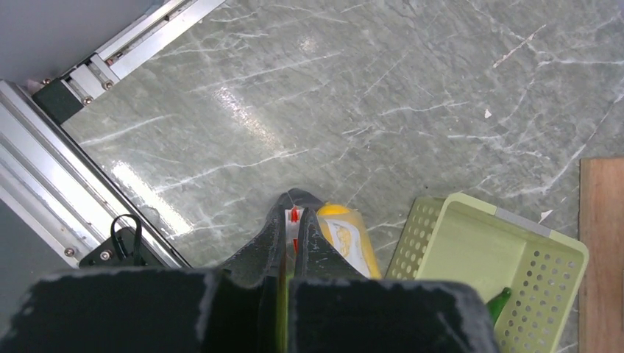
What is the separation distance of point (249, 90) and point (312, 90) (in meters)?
0.078

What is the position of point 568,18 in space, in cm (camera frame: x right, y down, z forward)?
(37.4, -23.2, 45.7)

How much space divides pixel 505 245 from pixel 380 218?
7.73 inches

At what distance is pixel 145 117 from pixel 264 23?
181 millimetres

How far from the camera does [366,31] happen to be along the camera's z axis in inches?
16.03

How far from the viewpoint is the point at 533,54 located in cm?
45.0

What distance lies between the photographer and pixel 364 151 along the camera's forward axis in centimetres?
41.4

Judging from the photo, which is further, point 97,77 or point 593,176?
point 593,176

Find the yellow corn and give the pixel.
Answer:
[346,237]

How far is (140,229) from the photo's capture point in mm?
369

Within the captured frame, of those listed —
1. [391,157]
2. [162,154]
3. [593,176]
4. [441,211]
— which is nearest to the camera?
[441,211]

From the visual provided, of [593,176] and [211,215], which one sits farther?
[593,176]

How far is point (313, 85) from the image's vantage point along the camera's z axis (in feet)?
1.309

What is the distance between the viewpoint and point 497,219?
0.378 m

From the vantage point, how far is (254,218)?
39.5 cm

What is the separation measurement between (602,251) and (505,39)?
34.7 centimetres

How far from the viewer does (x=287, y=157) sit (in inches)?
15.67

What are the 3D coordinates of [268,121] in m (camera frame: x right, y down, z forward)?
(-0.053, -0.070, 0.392)
